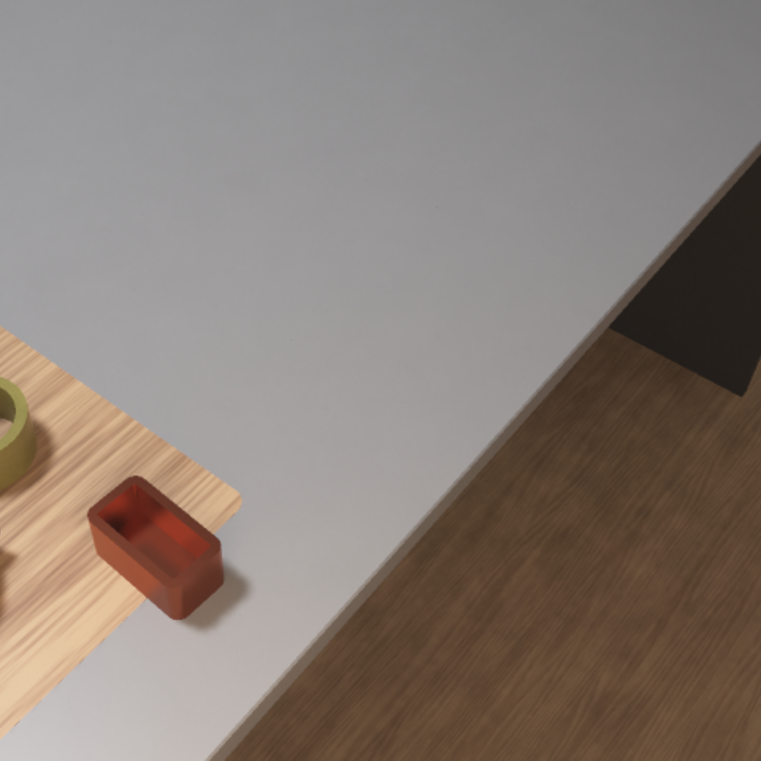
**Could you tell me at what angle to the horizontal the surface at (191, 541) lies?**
89 deg.

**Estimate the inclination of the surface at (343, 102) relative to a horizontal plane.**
0 deg.

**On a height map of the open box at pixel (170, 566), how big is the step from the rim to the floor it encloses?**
4.1 cm.

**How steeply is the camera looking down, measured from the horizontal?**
49 deg.

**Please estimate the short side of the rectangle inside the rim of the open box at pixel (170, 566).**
4.1 cm.

